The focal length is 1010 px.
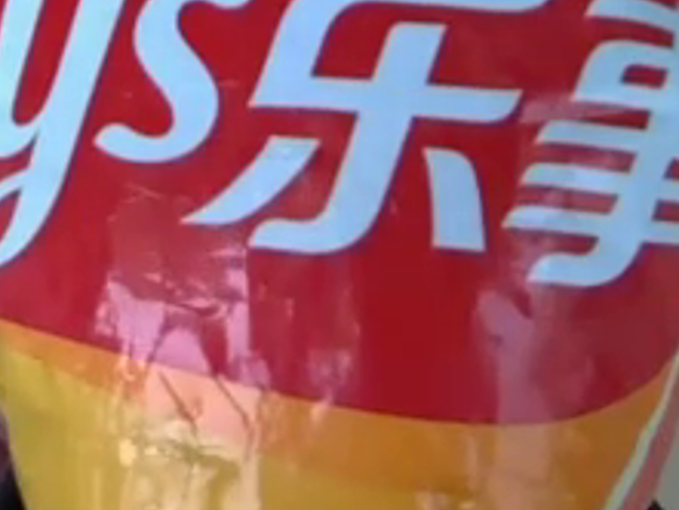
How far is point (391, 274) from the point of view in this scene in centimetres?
6.1

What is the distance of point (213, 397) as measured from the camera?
0.061m

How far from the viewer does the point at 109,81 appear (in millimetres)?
62

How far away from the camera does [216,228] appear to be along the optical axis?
61 millimetres

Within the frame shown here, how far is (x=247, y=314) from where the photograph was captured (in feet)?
0.200

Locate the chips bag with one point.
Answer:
(321, 250)
